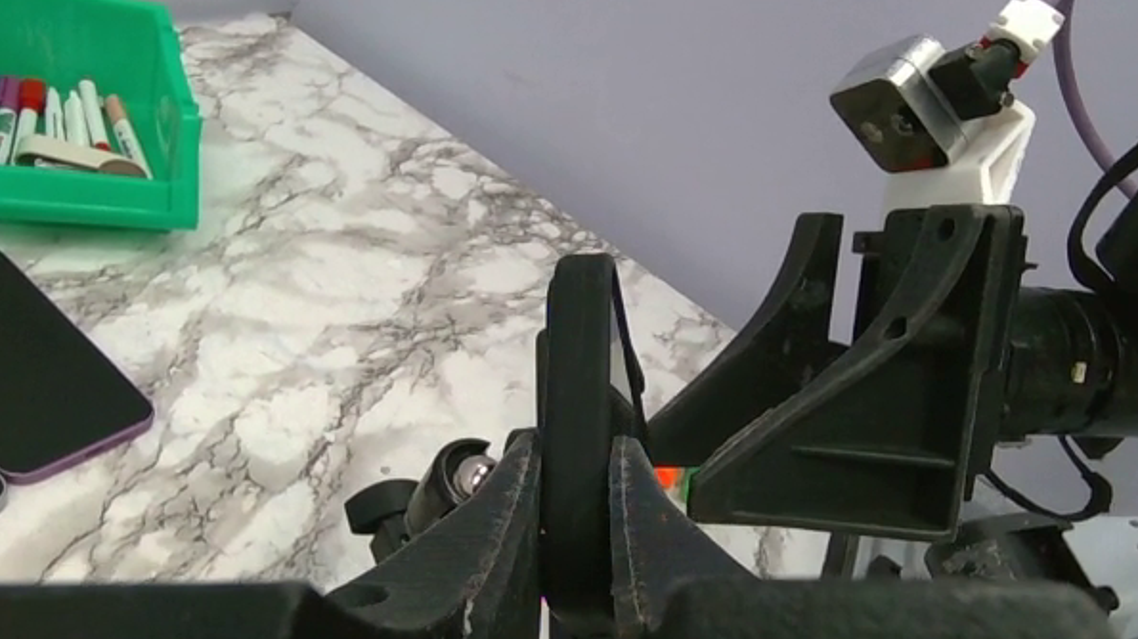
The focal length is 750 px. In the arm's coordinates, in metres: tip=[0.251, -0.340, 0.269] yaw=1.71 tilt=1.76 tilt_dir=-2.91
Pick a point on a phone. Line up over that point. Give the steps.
Phone: pixel (65, 402)
Going straight down, the gripper lands at: (580, 454)
Gap right in the image ≈ -0.182 m
Gap up in the image ≈ 0.169 m
Image right, in the arm's axes = (cos(yaw), sin(yaw)) = (cos(1.71), sin(1.71)) = (-0.139, 0.990)
Image up, in the arm's axes = (-sin(yaw), cos(yaw)) = (-0.990, -0.139)
Move = gap right × image right + gap up × image up = -0.182 × (-0.139, 0.990) + 0.169 × (-0.990, -0.139) = (-0.142, -0.204) m
Target = tip + move = (0.251, -0.340) + (-0.142, -0.204) = (0.109, -0.544) m
Length of the move = √((-0.142)² + (-0.204)²) = 0.249 m
Lined up before moving (within 0.02 m)? 0.249 ≥ 0.02, so no
